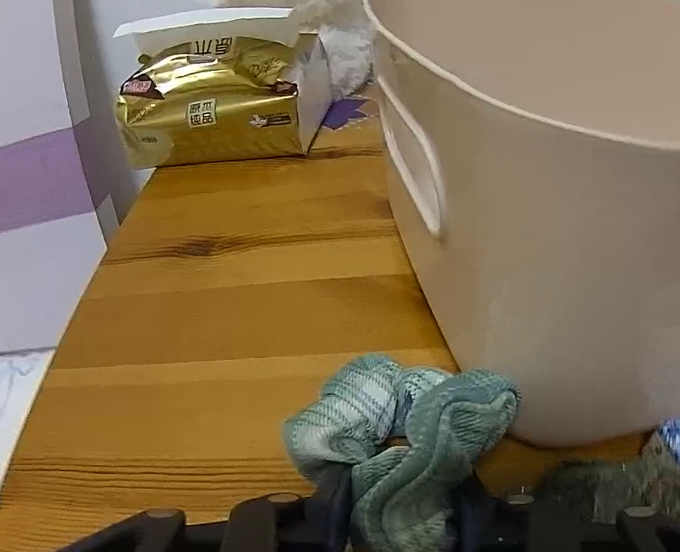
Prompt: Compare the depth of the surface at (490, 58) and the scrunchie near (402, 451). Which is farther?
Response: The surface at (490, 58).

